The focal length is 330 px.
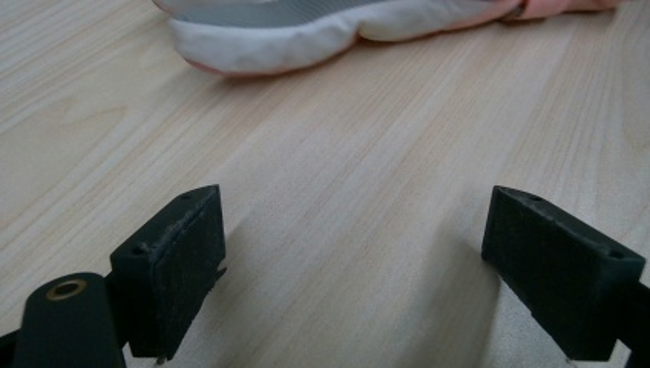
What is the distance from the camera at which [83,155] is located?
0.390 feet

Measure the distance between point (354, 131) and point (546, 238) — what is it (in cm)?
7.2

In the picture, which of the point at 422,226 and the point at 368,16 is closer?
the point at 422,226

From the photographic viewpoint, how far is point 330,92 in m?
0.133

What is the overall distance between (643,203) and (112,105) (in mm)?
195

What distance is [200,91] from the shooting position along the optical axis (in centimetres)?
13.3

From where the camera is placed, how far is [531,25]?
6.01 inches

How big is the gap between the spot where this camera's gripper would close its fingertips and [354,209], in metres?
0.004

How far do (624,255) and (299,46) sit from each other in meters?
0.111

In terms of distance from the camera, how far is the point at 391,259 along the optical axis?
0.102 meters

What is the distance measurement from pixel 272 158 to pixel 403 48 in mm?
78

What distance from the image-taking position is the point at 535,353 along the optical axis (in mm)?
90

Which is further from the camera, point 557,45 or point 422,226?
point 557,45

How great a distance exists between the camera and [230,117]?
0.127 m

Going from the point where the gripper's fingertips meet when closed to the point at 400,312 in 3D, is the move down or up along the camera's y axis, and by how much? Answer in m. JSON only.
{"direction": "down", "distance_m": 0.030}

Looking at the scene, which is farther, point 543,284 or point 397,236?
point 397,236

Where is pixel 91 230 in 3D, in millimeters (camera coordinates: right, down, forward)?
(-75, 15, 106)

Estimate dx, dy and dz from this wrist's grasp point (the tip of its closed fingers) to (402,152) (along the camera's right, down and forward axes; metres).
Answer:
(0.018, -0.018, 0.007)

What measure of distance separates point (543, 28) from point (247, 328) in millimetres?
176

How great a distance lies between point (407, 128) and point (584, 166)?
6.4 cm

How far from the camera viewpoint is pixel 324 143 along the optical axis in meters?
0.122

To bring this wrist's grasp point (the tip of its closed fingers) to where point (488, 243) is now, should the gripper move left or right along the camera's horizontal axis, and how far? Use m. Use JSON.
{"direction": "right", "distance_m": 0.038}

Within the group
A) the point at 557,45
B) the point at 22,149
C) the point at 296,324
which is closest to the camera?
the point at 296,324

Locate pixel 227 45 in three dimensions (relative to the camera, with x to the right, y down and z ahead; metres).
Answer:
(-0.034, -0.049, 0.117)

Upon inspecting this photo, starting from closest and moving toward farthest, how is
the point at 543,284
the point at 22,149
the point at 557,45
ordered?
the point at 543,284 → the point at 22,149 → the point at 557,45

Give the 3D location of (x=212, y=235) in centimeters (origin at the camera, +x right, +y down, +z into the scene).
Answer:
(-2.7, 1.3, 8.1)

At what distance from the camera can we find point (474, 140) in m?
0.122
